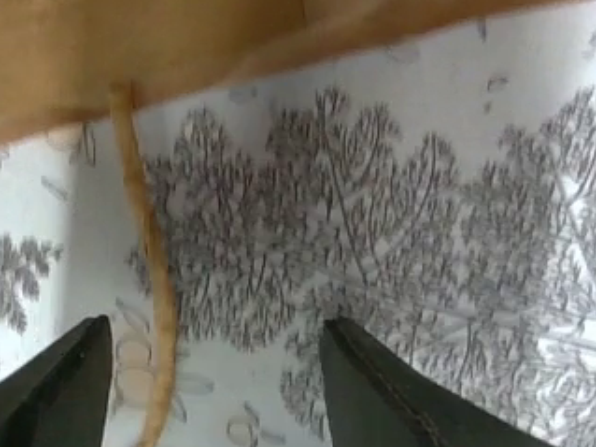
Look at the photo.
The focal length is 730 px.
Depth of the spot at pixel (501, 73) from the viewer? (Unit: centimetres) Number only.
14.8
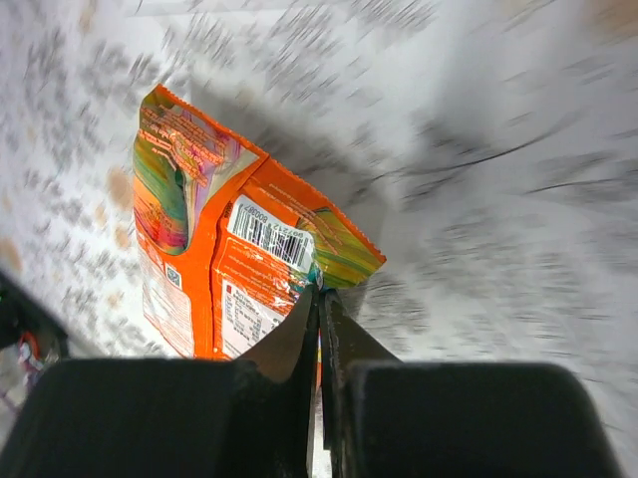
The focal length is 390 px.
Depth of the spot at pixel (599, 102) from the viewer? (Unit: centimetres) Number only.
11.3
